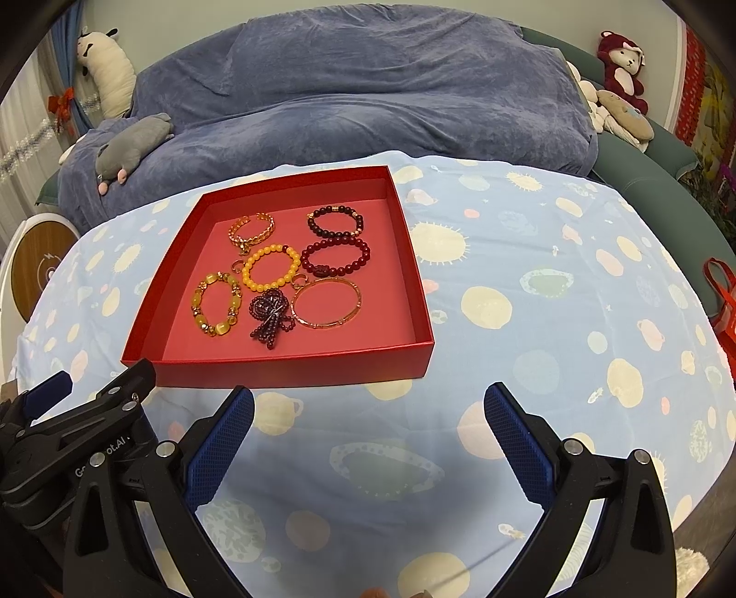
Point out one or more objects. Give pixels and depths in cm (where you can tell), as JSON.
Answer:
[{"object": "yellow bead bracelet", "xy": [270, 268]}, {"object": "thin gold bangle", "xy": [328, 302]}, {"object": "gold chain bracelet", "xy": [252, 229]}, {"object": "chunky yellow stone bracelet", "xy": [216, 304]}, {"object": "shallow red box", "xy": [290, 370], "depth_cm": 17.3}, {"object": "red bag", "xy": [728, 304]}]

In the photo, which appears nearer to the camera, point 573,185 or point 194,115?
point 573,185

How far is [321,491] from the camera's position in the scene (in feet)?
0.507

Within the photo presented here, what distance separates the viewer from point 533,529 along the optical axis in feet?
0.404

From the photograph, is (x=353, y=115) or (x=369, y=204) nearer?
(x=369, y=204)

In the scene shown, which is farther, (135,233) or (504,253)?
(135,233)

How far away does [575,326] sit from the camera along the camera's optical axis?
21.4 cm

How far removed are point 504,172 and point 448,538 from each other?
1.558 feet

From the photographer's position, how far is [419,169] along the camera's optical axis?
375mm

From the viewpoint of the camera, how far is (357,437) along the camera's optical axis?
0.177 m

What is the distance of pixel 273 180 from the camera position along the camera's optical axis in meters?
0.303

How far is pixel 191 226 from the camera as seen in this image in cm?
27.7

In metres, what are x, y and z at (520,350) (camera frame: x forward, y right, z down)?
(0.206, 0.122, 0.033)

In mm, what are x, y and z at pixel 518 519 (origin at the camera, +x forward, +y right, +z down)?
(131, 98, 138)

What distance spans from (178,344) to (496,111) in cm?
108.9

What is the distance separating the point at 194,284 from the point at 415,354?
0.811 ft

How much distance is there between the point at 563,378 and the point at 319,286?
228 millimetres

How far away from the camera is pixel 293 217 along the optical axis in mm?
325
